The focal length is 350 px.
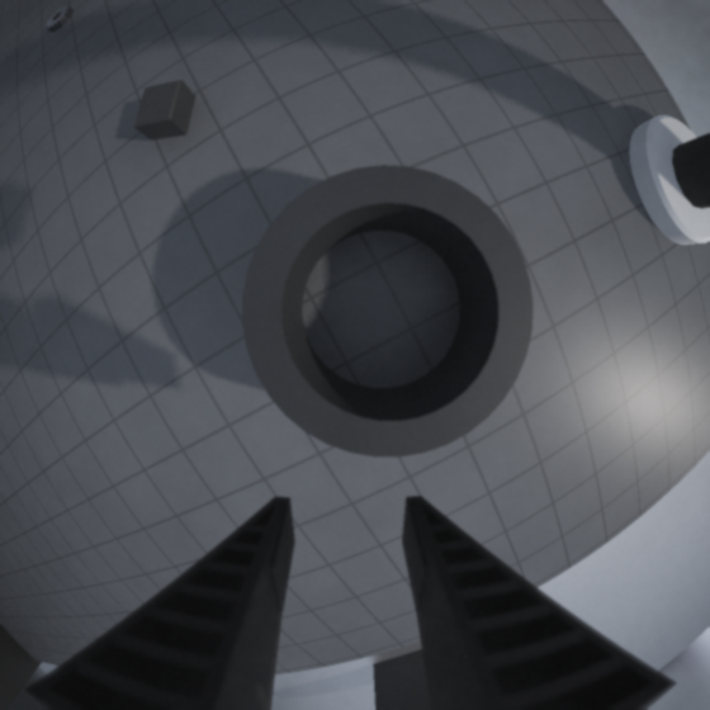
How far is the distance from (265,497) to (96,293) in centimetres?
15.3

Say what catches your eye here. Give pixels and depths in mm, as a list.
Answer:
- block [165,110]: 126 mm

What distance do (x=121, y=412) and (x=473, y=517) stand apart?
0.217 meters

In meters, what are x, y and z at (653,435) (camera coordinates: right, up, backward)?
(0.208, -0.056, -0.176)

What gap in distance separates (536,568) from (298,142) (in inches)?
11.92

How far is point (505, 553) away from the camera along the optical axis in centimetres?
18.7

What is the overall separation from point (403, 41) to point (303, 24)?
0.059 metres

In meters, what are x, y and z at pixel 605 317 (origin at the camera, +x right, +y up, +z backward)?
(0.144, 0.021, -0.164)

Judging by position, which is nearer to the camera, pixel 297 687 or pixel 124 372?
pixel 124 372

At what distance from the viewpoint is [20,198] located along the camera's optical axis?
149mm

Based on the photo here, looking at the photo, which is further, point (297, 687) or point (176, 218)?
point (297, 687)

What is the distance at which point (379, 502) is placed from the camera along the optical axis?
179mm

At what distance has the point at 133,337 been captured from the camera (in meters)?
0.165

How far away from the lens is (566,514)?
183 millimetres

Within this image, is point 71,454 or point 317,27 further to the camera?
point 71,454

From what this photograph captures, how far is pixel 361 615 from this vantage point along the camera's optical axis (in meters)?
0.195

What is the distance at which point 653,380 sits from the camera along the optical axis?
0.170 m

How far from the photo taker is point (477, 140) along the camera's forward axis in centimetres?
14.9
